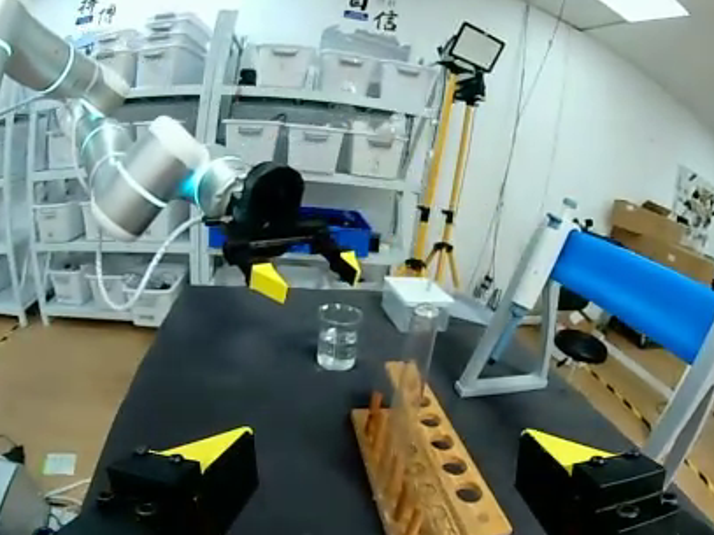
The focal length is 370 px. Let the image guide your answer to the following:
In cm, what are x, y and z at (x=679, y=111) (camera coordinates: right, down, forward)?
(349.3, -189.3, 266.1)

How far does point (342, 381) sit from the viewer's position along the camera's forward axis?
50.9 cm

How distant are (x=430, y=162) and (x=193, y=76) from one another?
142.3cm

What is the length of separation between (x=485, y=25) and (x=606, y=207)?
196.0 cm

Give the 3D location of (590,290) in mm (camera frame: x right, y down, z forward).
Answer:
(254, 20, 347)

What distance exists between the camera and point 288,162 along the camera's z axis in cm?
176.5

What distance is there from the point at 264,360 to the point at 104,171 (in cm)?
37.5

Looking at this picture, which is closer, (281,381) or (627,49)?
(281,381)

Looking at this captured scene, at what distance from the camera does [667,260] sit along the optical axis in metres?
2.294

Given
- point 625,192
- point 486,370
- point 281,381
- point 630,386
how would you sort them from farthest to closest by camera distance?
point 625,192, point 630,386, point 486,370, point 281,381

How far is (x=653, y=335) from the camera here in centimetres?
25.8

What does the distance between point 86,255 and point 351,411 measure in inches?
96.70

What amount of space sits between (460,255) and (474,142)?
2.787ft

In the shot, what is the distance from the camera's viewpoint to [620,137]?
266.0cm

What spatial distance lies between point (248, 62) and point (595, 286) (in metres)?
2.326

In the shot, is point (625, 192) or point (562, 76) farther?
point (625, 192)

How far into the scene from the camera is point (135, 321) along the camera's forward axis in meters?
1.791

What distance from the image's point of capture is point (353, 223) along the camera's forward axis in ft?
7.288

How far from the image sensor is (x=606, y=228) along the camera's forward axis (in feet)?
9.569

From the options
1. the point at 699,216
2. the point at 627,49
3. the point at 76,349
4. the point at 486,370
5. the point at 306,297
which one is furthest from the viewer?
the point at 699,216

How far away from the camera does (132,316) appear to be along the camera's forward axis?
5.839 ft

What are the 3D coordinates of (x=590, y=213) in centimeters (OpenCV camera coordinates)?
(207.4, -54.0, 283.6)

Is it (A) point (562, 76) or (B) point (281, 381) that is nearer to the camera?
(B) point (281, 381)
